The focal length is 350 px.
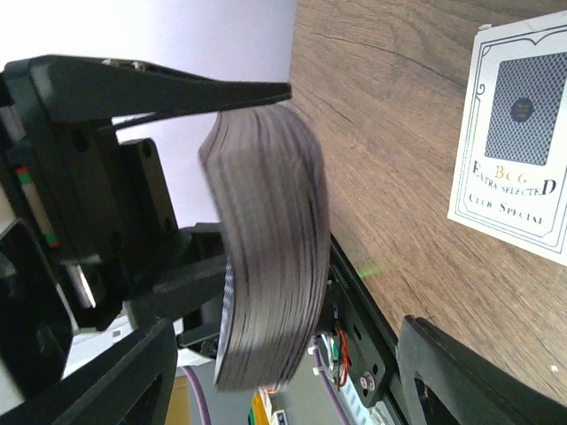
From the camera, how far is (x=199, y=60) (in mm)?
477

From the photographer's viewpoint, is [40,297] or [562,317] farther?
[562,317]

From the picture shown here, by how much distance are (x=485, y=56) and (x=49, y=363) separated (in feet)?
0.649

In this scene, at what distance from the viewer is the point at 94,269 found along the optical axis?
13.2 centimetres

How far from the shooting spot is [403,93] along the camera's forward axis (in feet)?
0.776

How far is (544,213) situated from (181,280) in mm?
143

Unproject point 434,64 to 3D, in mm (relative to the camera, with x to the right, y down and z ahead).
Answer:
(92, -90, 207)

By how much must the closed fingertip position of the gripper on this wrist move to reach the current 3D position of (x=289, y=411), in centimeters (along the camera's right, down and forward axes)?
(1.1, 30.5, 49.0)

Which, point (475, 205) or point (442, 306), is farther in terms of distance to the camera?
point (442, 306)

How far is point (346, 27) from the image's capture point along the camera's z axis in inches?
11.95

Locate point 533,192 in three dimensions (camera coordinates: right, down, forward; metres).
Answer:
(0.100, -0.008, 0.135)

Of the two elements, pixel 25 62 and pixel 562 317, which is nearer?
pixel 25 62

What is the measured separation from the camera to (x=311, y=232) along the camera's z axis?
0.075 m

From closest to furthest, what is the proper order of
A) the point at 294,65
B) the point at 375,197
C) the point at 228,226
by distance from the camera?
1. the point at 228,226
2. the point at 375,197
3. the point at 294,65

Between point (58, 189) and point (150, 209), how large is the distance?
0.162 ft

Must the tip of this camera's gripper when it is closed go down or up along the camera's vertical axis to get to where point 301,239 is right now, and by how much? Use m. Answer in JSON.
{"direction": "up", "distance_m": 0.029}

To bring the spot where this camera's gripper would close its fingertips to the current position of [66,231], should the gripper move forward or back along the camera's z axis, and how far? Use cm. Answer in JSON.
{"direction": "forward", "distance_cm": 2.5}

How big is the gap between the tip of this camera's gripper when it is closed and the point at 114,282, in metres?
0.080

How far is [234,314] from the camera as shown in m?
0.076

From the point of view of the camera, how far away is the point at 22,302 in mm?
90

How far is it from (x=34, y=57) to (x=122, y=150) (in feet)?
0.172

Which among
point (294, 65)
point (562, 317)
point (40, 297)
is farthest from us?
point (294, 65)

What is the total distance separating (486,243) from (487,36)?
0.101 meters

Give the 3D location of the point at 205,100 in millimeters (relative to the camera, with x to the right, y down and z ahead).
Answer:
(-26, -38, 116)

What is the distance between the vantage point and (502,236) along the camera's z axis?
0.151 meters

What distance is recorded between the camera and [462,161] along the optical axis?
16.8 centimetres

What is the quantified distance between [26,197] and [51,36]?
41.1cm
